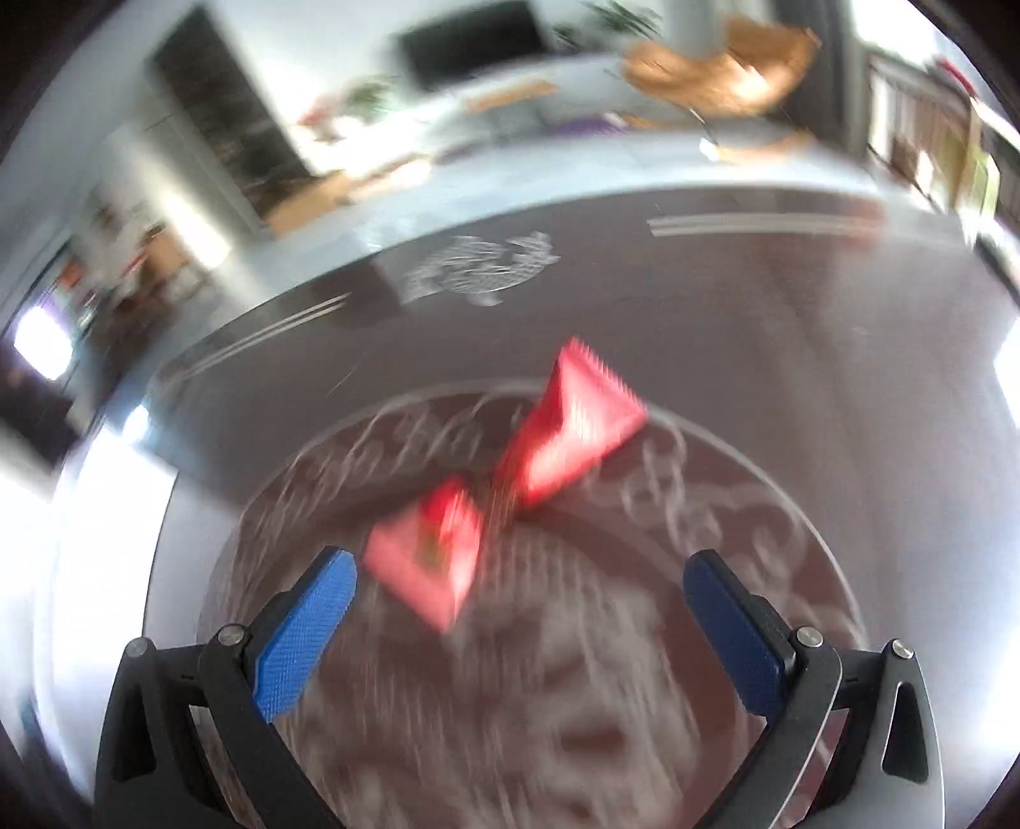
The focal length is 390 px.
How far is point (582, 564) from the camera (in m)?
0.135
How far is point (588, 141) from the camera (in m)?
1.577
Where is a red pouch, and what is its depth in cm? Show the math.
Pixel: (543, 458)
Edges: (492, 500), (614, 375)
Apparent span = √((614 - 492)² + (500 - 375)²) = 175 px
True span ≈ 7.2 cm
Distance = focal length × true span / apparent span = 390 × 7.2 / 175 = 16.0 cm
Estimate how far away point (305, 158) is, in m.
2.033
